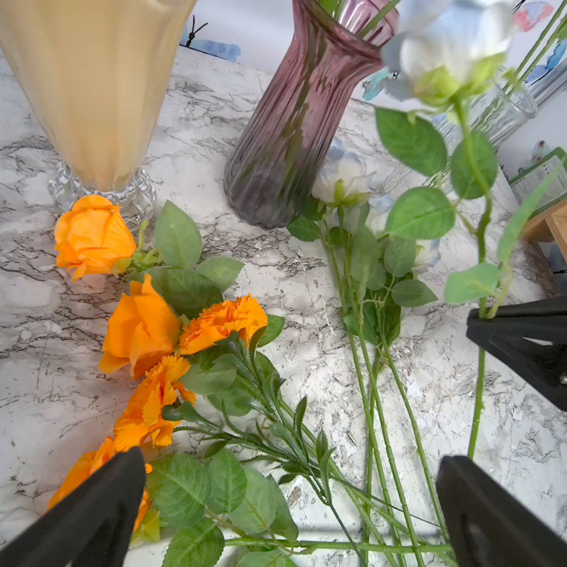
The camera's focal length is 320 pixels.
Operator: Is the gripper's right side, from the camera's view, the side facing the creamy yellow vase located at column 88, row 52?
Robot: no
Operator: Does the creamy yellow vase located at column 88, row 52 miss out on being the less distant of it and the orange marigold located at column 239, row 315 from the lens?
Robot: no
Operator: When the purple vase located at column 274, row 164 is spotted after the creamy yellow vase located at column 88, row 52 during a straight side-to-side glance across the photo, toward which side, right or left, is the glance moving?
Robot: right
Operator: If a flash went off at the camera, which object would its light reach last, the creamy yellow vase located at column 88, row 52 or the purple vase located at column 274, row 164?
Robot: the purple vase
